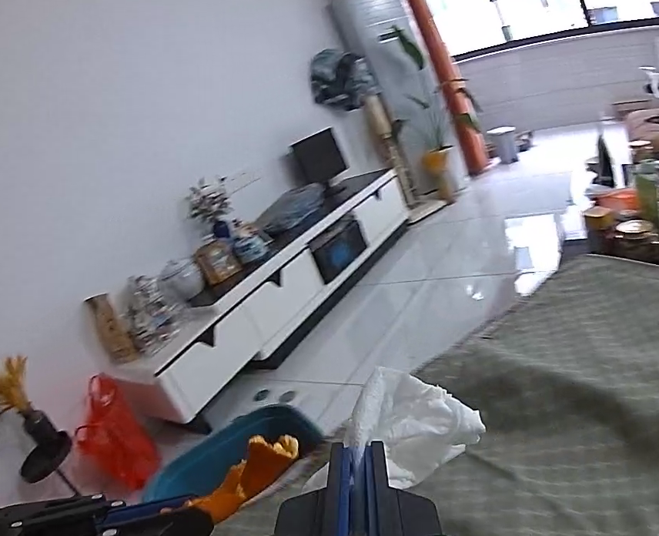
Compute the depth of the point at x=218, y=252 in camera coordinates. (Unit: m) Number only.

2.05

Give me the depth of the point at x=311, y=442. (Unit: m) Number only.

0.42

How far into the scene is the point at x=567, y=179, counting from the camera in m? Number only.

2.85

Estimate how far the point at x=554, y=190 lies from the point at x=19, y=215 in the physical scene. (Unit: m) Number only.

2.89

